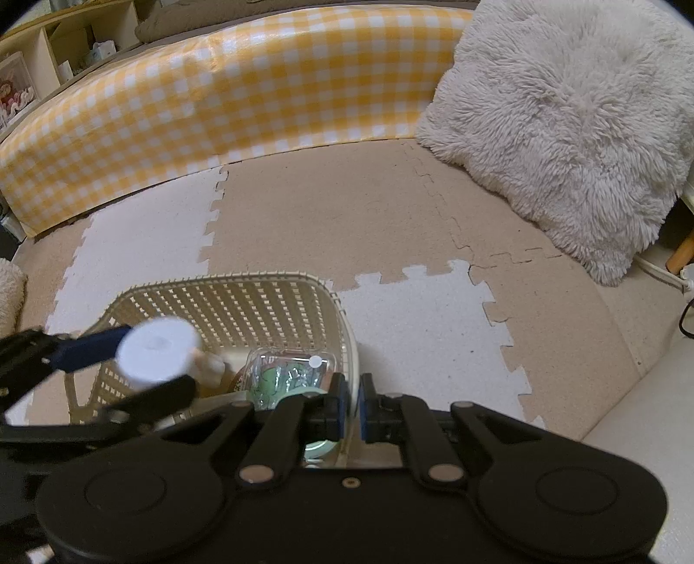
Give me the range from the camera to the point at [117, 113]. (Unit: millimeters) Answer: roughly 317 millimeters
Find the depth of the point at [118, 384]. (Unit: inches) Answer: roughly 7.8 inches
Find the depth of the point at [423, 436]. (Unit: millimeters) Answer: roughly 70 millimeters
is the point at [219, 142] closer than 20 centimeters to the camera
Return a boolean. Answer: false
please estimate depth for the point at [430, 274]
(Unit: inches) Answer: roughly 12.2 inches
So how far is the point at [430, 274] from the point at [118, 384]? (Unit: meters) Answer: roughly 0.297 meters
